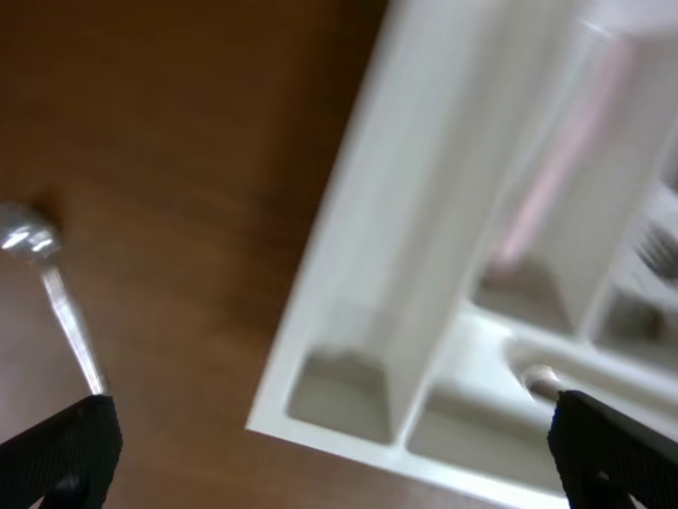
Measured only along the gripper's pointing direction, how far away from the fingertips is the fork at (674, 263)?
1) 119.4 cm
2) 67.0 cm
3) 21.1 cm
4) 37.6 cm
3
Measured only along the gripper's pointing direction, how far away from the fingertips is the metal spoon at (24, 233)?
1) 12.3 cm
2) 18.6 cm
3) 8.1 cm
2
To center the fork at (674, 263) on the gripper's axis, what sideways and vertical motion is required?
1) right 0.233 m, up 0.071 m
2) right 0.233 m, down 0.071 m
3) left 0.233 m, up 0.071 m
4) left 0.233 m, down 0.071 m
2
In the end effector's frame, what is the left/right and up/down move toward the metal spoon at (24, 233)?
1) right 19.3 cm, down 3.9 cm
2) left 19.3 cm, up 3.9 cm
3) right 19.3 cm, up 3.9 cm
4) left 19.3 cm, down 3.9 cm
4
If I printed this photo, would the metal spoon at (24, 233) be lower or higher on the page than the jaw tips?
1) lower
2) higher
2
